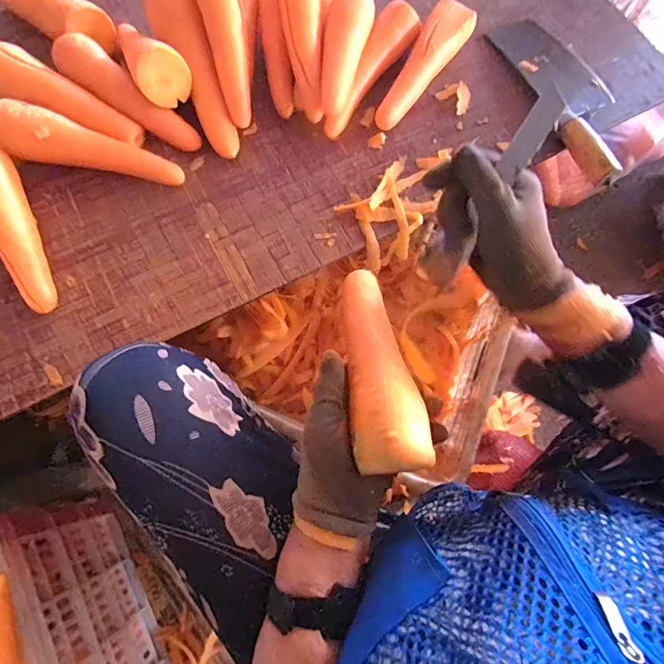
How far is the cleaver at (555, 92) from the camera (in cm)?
50.4
